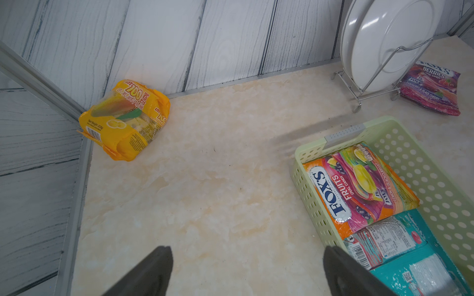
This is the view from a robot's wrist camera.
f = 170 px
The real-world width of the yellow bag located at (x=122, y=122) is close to 5.4 in.
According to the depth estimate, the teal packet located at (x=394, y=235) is 10.6 in from the camera.
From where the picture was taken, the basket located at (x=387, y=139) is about 12.6 in away.
